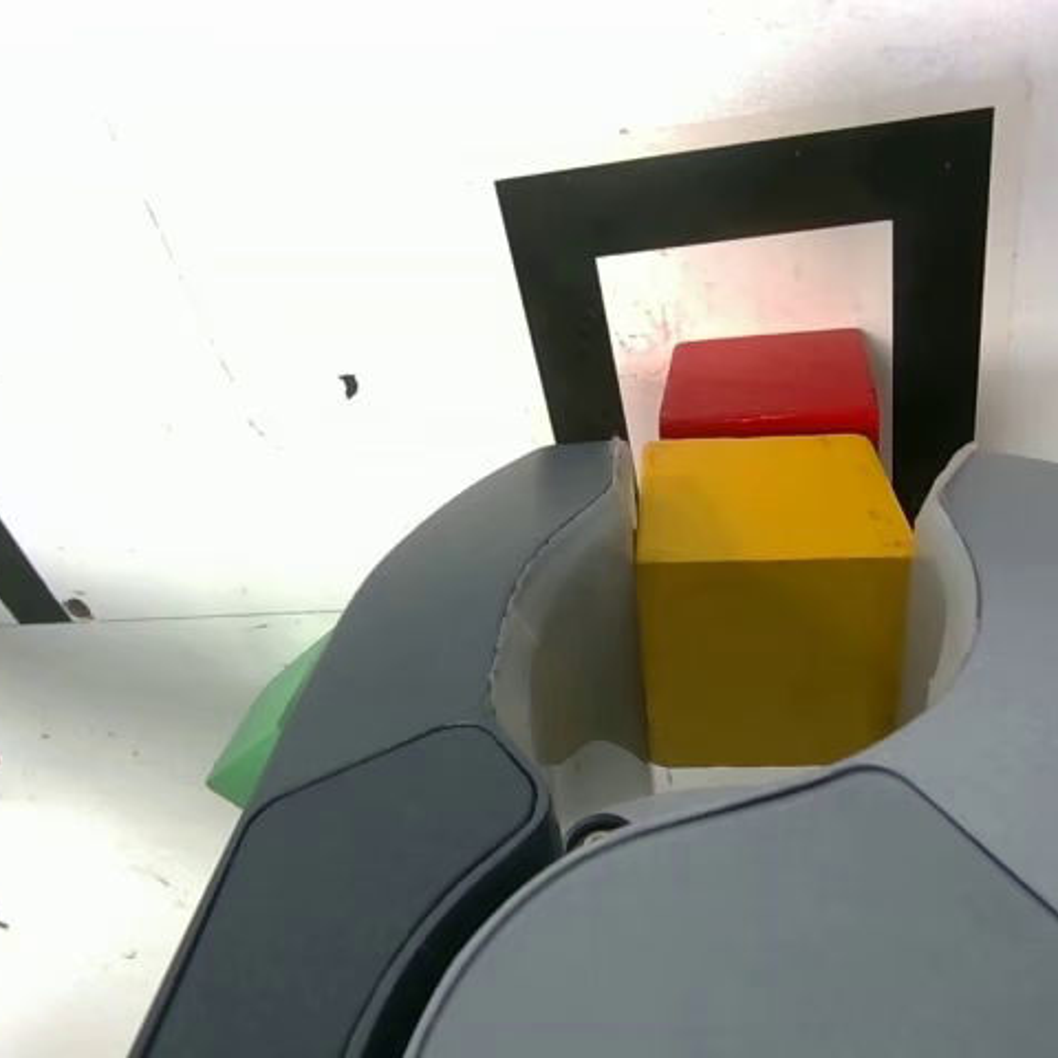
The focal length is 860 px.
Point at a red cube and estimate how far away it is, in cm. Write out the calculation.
Location: (770, 391)
Opposite edges: (667, 381), (876, 388)
Span in the image = √((876 − 667)² + (388 − 381)²) = 209 px
Actual span ≈ 4.1 cm
Depth = focal length × actual span / span in the image = 860 × 4.1 / 209 = 16.9 cm
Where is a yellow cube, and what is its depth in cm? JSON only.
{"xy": [770, 598], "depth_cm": 11.7}
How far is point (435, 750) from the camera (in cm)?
7.4
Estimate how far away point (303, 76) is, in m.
0.17
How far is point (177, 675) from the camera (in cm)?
27.8
